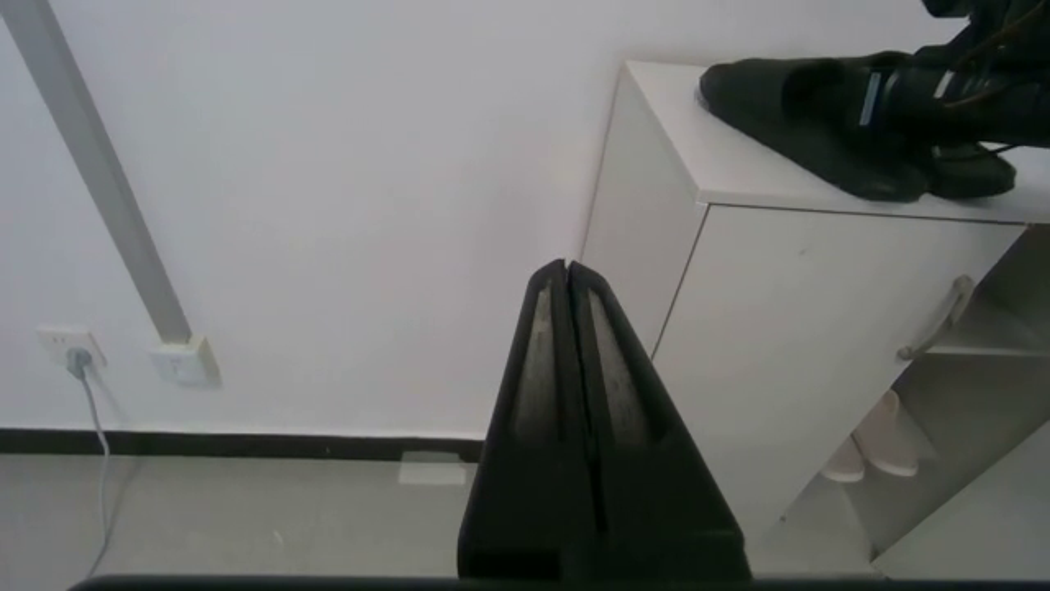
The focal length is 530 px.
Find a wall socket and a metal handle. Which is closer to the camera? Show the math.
Wall socket: at (59, 337), depth: about 68.0 cm
Metal handle: at (963, 284), depth: about 37.2 cm
Depths: 37.2 < 68.0
Closer to the camera: metal handle
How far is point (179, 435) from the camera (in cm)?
81.1
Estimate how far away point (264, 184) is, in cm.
56.8
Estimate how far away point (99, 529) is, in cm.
76.4
